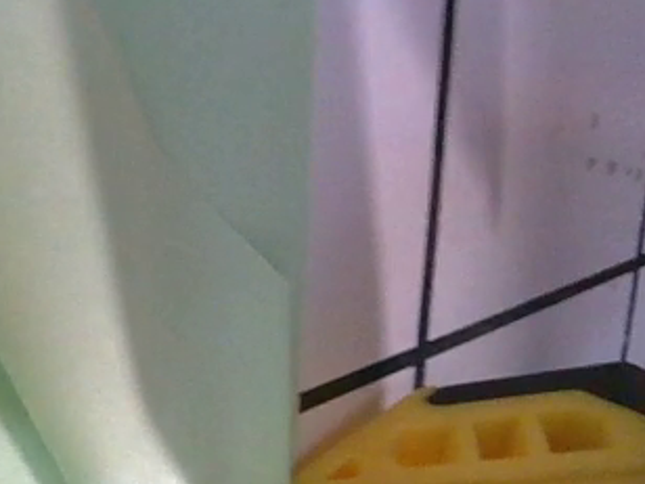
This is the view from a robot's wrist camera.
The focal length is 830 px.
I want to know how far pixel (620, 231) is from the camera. Approx. 23.1cm.
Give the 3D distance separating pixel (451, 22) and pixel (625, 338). Approx. 13.2cm.
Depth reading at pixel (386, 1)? Approx. 14.0cm.
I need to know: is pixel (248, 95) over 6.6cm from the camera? Yes.
